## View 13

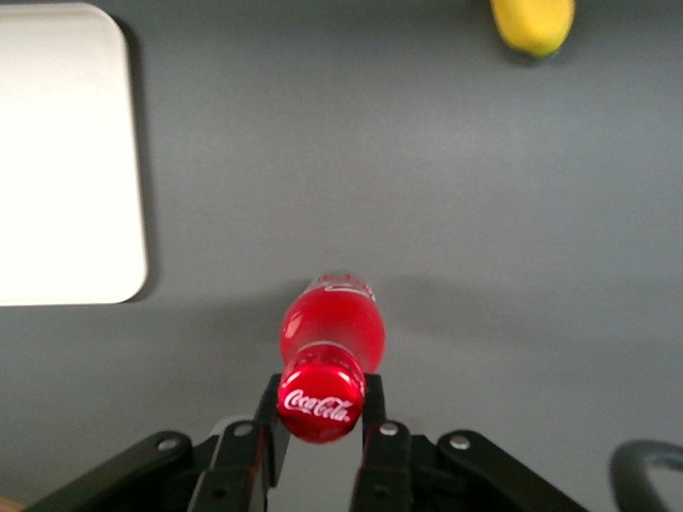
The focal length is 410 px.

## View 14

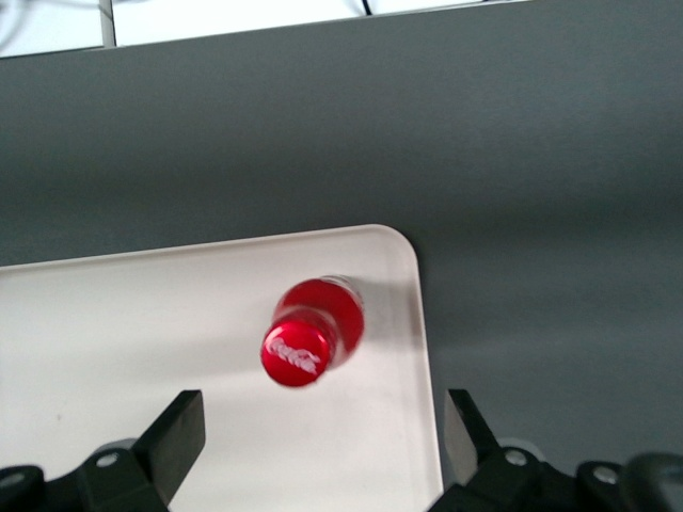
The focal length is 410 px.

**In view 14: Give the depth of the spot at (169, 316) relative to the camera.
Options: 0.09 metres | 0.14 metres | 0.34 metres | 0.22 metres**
0.34 metres

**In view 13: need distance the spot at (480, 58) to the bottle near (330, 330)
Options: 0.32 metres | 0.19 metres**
0.32 metres

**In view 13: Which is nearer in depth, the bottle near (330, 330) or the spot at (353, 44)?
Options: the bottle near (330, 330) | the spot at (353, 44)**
the bottle near (330, 330)

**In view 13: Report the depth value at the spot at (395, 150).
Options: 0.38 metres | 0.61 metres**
0.38 metres

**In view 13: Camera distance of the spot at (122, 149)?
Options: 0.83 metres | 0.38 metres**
0.38 metres

